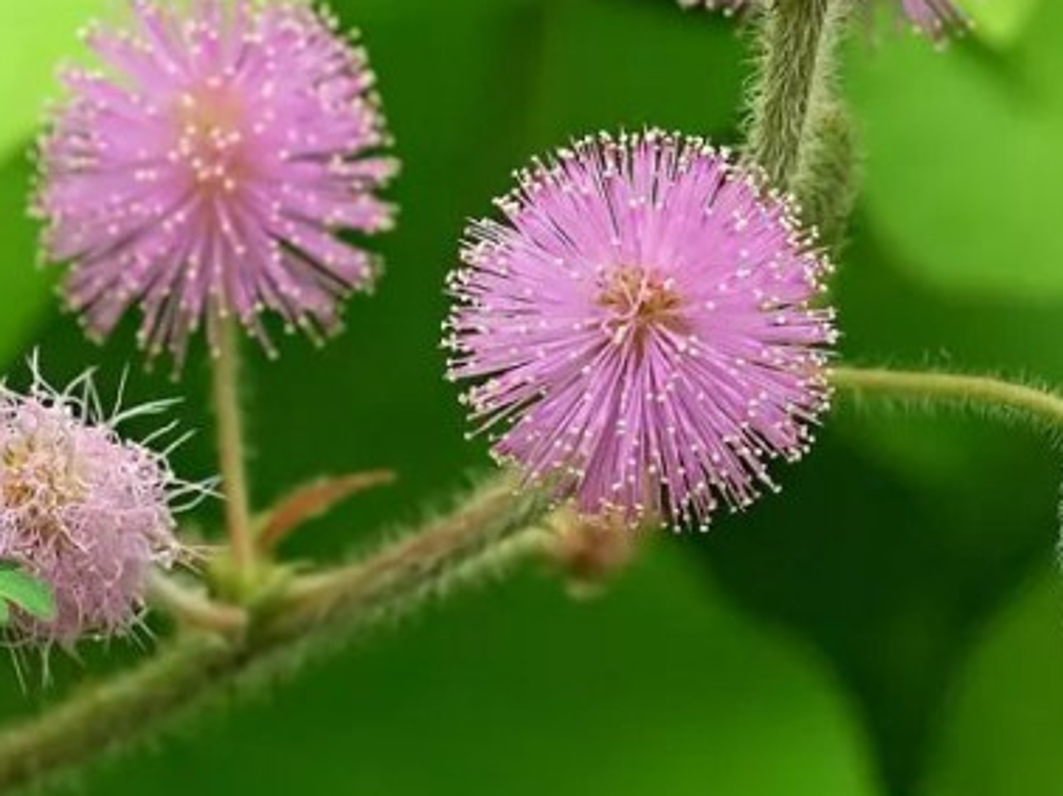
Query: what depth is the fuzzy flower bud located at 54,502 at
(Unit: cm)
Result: 20.1
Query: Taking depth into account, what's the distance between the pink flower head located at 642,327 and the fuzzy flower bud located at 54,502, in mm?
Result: 32
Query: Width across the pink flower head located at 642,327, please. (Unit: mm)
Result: 20
